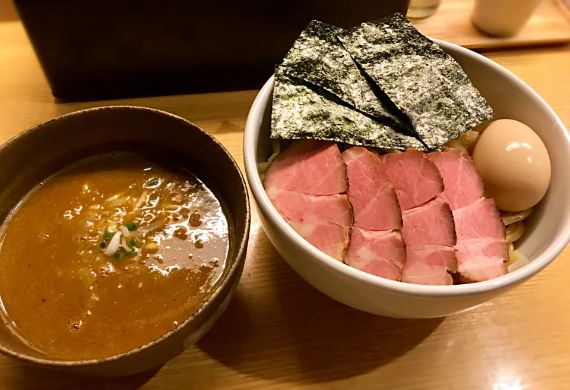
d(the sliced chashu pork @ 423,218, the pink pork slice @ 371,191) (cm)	3
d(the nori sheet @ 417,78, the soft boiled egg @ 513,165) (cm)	8
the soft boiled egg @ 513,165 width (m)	0.04
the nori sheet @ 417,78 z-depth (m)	0.44
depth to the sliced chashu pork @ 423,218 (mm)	398
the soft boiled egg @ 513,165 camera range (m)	0.41
